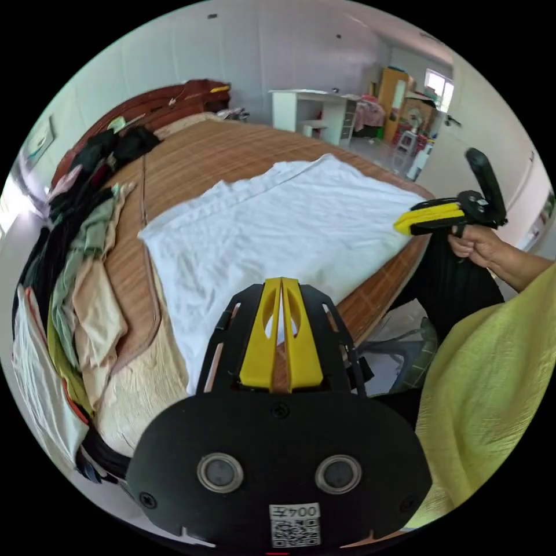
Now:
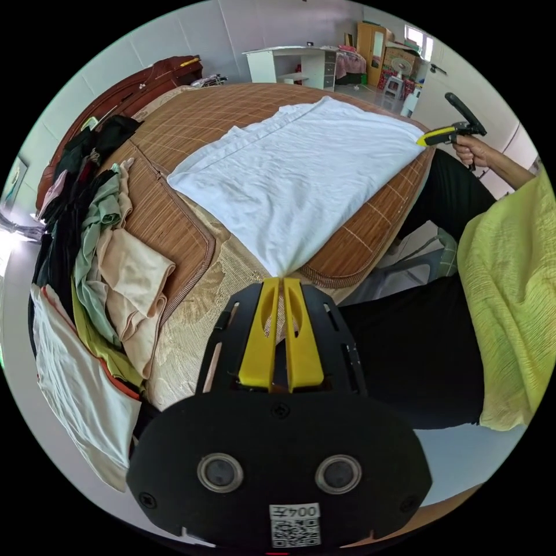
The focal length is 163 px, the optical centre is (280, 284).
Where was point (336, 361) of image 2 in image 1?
on the gripper
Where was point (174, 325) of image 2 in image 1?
[118, 382]
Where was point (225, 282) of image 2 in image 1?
[155, 370]
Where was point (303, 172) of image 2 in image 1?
[262, 261]
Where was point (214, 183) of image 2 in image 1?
[174, 254]
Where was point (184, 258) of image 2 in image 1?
[135, 325]
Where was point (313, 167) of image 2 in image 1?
[275, 255]
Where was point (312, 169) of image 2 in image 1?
[273, 257]
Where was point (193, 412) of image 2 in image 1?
on the gripper
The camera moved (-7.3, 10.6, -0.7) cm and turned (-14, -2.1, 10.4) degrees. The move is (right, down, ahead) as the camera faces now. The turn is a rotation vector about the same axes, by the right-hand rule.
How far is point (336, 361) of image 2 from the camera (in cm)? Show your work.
Match in image 1: it moves with the camera, so can't triangulate
Estimated depth ≈ 6.6 cm
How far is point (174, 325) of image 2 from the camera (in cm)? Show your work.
Match in image 1: (118, 382)
Lens distortion: too large to triangulate
Estimated depth ≈ 21.6 cm
